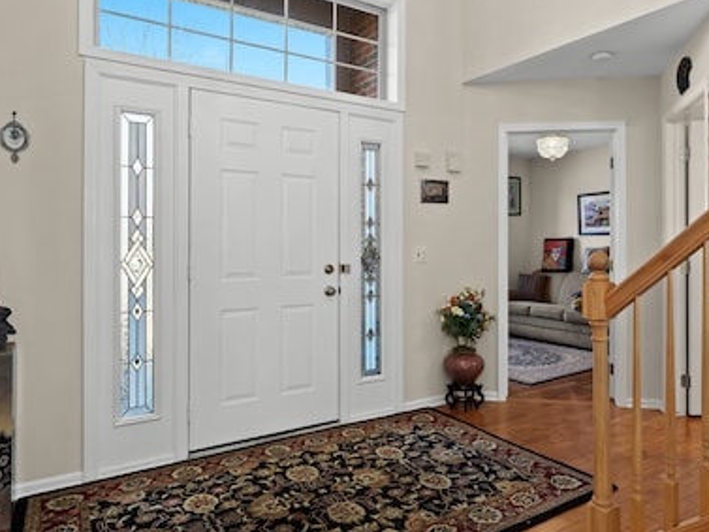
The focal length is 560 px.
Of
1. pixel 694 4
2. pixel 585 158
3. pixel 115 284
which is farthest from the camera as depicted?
pixel 585 158

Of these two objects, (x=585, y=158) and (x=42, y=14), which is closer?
(x=42, y=14)

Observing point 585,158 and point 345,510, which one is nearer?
point 345,510

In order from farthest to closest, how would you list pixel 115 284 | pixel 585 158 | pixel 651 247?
pixel 585 158 → pixel 651 247 → pixel 115 284

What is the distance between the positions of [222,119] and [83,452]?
186 centimetres

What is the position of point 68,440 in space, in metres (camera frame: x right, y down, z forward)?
(-1.36, 0.84, 3.03)

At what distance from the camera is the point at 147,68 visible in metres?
3.12

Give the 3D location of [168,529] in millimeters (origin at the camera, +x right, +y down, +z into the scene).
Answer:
(-737, 1069, 2507)

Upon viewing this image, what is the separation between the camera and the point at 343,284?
375 cm

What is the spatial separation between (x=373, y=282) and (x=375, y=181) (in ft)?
2.28

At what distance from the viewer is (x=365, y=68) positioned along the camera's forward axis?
395 centimetres

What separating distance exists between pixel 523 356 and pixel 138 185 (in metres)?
4.01

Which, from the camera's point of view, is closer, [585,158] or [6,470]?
[6,470]

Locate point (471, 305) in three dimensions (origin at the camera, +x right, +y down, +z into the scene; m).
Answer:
(0.85, 0.28, 3.99)

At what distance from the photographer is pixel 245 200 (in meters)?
3.42

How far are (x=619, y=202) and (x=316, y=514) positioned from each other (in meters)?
2.89

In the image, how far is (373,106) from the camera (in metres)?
3.77

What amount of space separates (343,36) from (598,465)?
125 inches

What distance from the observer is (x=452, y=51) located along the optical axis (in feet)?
13.3

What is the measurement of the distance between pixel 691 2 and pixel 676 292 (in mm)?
1881

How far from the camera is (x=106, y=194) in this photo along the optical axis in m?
3.05

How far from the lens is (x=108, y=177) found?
3.06 meters

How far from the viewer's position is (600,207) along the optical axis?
6.75 metres
